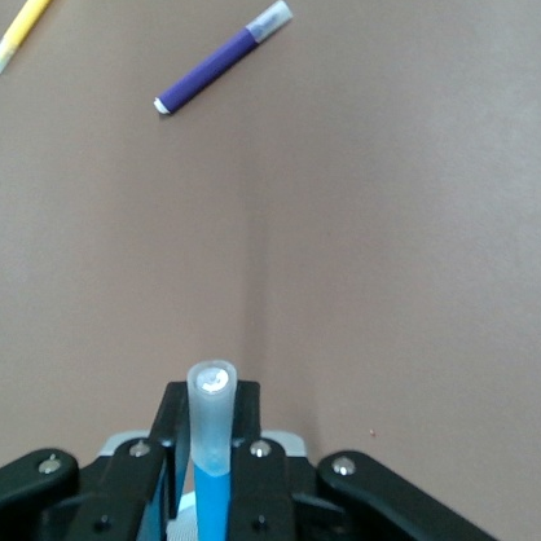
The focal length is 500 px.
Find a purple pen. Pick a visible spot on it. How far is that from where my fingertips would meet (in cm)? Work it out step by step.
Where the fingertips would meet: at (216, 414), depth ≈ 16.4 cm
Purple pen: at (221, 56), depth ≈ 40.1 cm
Forward = object depth − fingertip depth = 40.1 − 16.4 = 23.7 cm
Right of the fingertips ≈ -1.1 cm
Down from the fingertips ≈ -20.1 cm
Straight-line distance = √(forward² + right² + down²) = √(23.7² + (-1.1)² + (-20.1)²) = 31.1 cm
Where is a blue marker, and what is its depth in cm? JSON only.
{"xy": [210, 445], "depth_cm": 15.2}
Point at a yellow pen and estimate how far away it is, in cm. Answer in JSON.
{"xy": [25, 17], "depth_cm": 51.6}
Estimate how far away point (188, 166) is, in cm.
39.4
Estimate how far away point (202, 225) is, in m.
0.373
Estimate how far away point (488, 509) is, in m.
0.258
